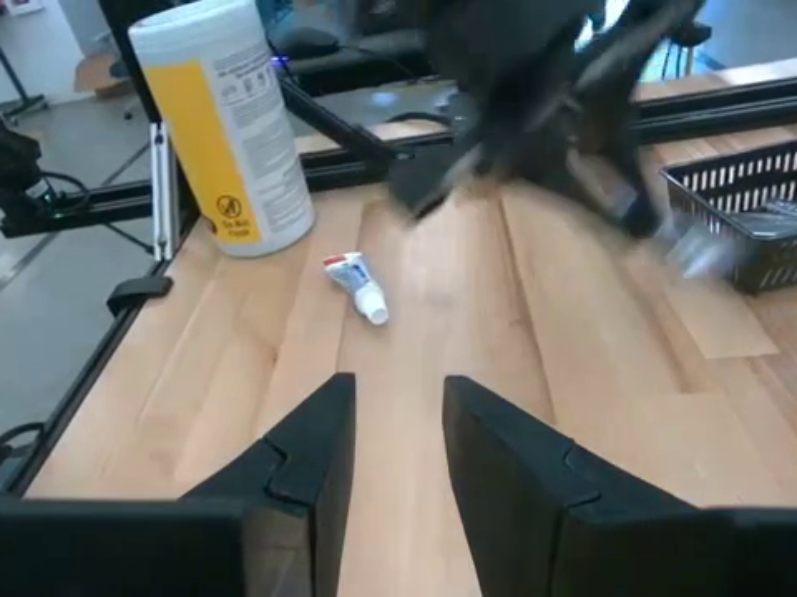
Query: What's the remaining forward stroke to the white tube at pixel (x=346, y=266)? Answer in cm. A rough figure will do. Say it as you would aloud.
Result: thirty-three centimetres
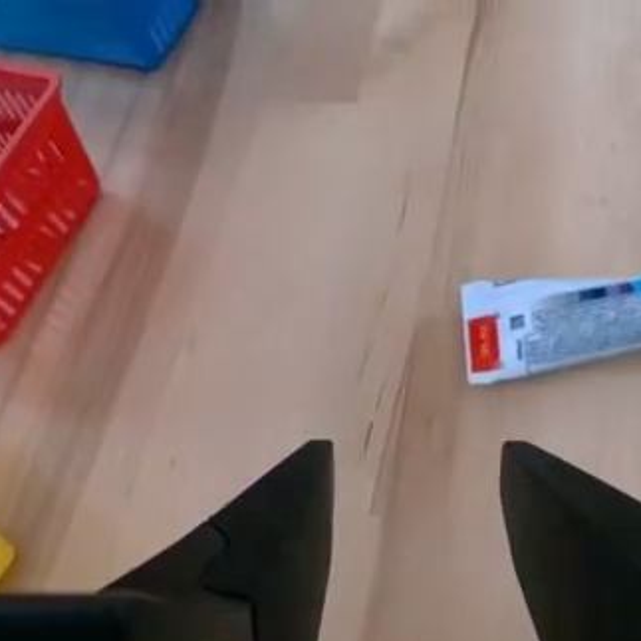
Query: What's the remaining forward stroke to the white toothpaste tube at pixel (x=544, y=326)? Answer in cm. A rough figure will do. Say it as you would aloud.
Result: ten centimetres
